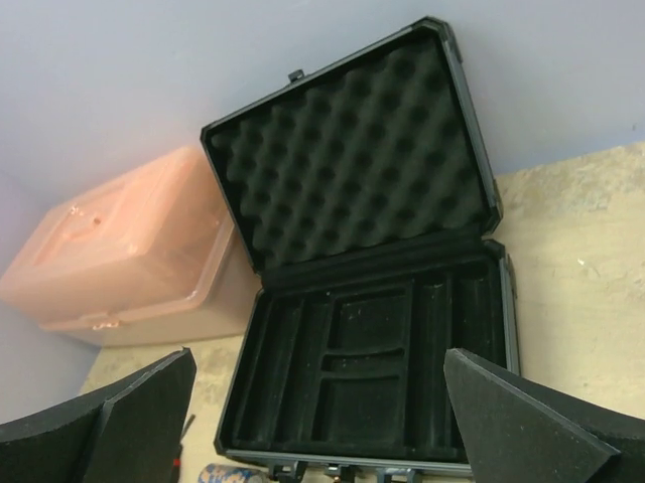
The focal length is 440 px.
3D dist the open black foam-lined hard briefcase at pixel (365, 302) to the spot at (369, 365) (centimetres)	8
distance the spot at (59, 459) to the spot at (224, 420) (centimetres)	46
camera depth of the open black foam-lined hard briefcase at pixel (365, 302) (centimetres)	53
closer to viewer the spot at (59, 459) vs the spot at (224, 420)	spot at (59, 459)
